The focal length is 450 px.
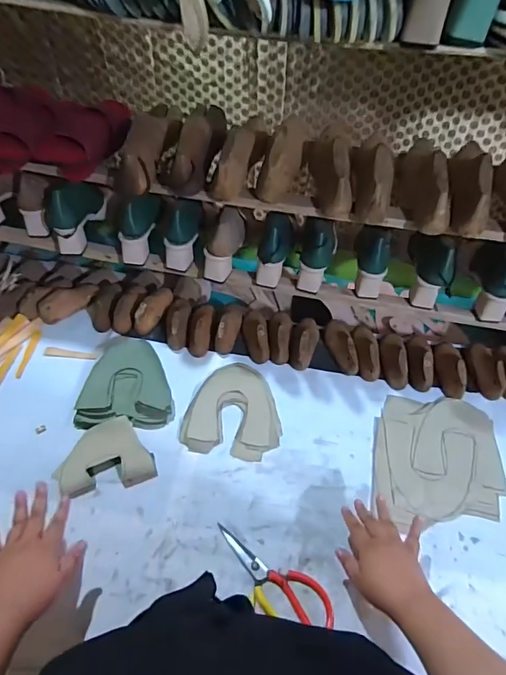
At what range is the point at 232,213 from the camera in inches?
36.07

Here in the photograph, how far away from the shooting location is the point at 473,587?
2.196 feet

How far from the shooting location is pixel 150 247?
981mm

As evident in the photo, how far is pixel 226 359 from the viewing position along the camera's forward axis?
36.98 inches

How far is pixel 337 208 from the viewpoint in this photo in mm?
730

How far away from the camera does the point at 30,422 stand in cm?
82.9

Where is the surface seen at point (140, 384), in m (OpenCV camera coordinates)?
(-0.216, 0.091, 0.859)

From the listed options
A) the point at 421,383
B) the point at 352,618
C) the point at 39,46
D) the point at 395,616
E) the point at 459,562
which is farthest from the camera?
the point at 39,46

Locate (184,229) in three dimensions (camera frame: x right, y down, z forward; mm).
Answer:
(-136, -214, 895)

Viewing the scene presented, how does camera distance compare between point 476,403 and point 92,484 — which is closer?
point 92,484

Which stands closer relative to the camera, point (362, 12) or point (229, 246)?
point (362, 12)

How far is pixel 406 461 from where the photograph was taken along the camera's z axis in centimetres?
79.2

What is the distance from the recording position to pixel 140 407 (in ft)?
2.722

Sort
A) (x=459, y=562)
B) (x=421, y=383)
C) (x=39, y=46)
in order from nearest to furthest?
(x=459, y=562), (x=421, y=383), (x=39, y=46)

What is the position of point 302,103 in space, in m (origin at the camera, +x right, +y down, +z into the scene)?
(0.107, -0.506, 0.985)

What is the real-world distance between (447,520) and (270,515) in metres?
0.289

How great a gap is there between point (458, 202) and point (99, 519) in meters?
0.770

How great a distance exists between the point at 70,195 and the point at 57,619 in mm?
726

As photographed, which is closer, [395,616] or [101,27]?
[395,616]

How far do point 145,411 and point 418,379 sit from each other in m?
0.532

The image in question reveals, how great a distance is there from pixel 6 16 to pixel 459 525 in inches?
52.66

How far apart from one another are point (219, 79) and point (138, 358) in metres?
0.628

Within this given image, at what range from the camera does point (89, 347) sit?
949 mm
